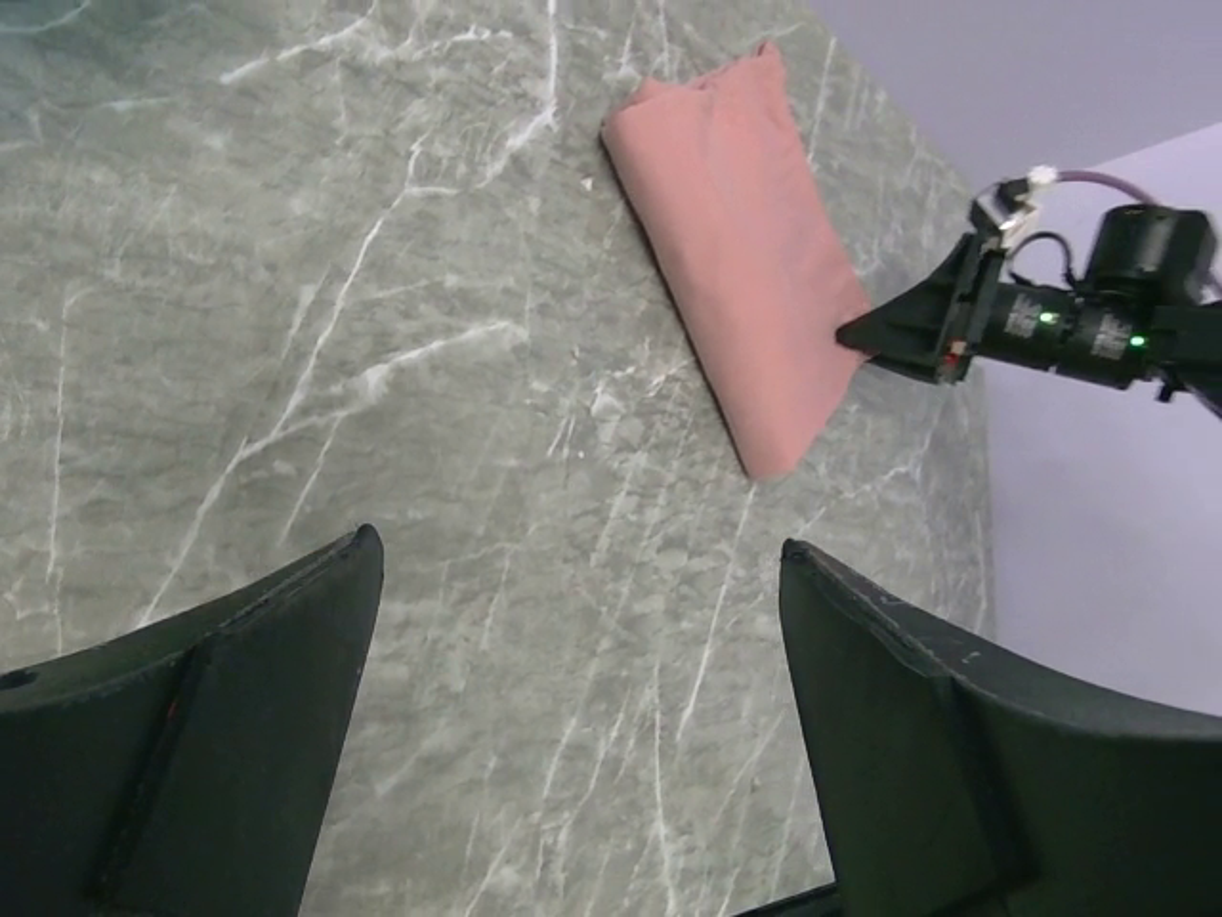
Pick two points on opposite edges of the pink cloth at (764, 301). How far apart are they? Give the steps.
True size ≈ 23.7 cm
Endpoints: (687, 85), (813, 438)
Size in pixels = √((813 − 687)² + (438 − 85)²) = 375 px
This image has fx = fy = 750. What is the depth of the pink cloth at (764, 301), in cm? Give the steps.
Distance = focal length × true size ÷ size in pixels = 750 × 23.7 ÷ 375 = 47.4 cm
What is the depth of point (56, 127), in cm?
25.4
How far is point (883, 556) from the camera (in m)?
0.62
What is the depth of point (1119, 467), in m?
0.75
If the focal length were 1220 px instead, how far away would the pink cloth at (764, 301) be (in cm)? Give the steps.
Distance = focal length × true size ÷ size in pixels = 1220 × 23.7 ÷ 375 = 77.1 cm
